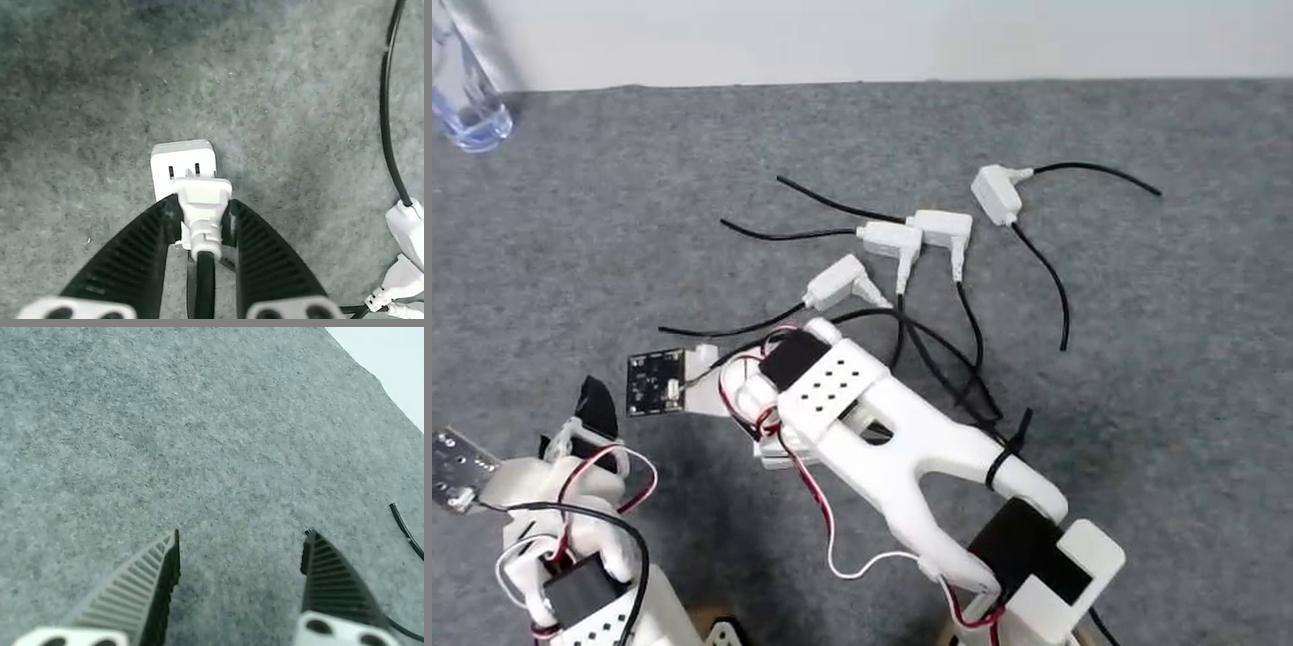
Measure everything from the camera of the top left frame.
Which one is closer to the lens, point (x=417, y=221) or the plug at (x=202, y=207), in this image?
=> Out of point (x=417, y=221) and the plug at (x=202, y=207), closest to the camera is the plug at (x=202, y=207).
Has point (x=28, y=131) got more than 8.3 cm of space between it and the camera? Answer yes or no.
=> yes
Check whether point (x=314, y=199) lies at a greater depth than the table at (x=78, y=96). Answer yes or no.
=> yes
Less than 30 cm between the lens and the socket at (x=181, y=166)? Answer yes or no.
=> yes
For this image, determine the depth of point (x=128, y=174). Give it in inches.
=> Point (x=128, y=174) has a depth from the camera of 6.3 in.
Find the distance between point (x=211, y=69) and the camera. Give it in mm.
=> The estimated depth of point (x=211, y=69) from the camera is 149 mm.
